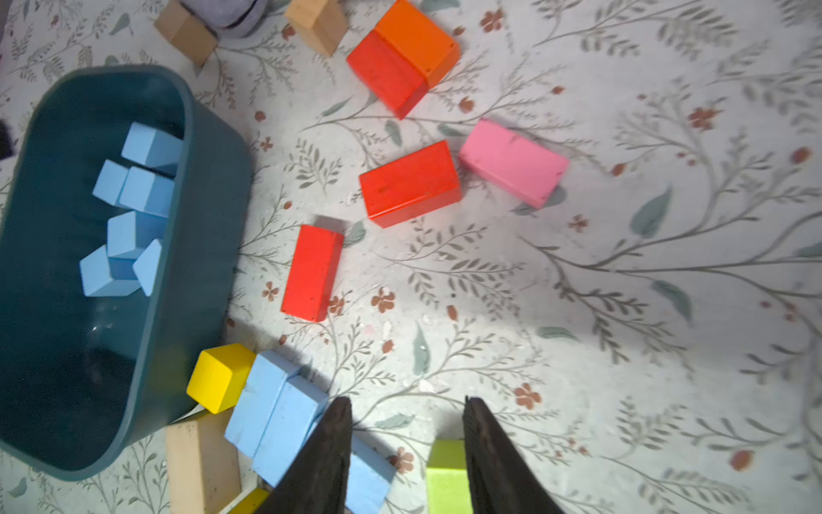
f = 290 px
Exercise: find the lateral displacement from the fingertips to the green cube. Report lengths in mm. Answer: Right by 20 millimetres.
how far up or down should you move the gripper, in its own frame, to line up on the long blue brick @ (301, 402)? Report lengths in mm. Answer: Down by 82 millimetres.
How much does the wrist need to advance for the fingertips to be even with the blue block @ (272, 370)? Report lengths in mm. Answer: 81 millimetres.
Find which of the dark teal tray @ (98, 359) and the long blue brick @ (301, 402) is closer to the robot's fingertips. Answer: The long blue brick.
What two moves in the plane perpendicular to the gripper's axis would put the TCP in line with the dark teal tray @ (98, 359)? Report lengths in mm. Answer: Left by 275 millimetres, down by 105 millimetres.
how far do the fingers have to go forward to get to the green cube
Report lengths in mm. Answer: 24 millimetres.
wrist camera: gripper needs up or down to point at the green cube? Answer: Down.
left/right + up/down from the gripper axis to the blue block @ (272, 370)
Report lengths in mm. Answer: Left by 96 millimetres, down by 70 millimetres.
